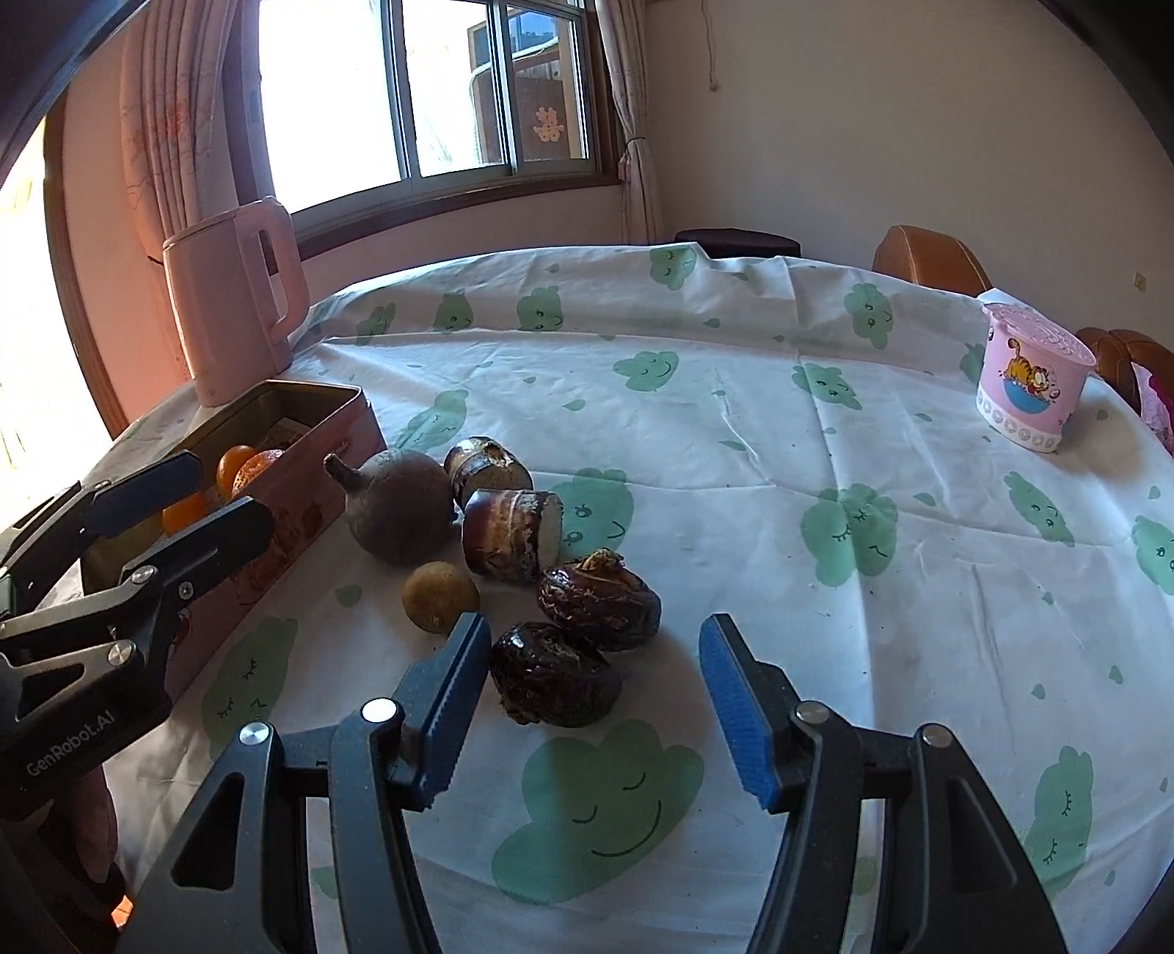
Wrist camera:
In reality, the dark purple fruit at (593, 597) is 3.3 cm wide.
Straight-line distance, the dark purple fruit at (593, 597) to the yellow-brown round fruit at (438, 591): 5.5 cm.
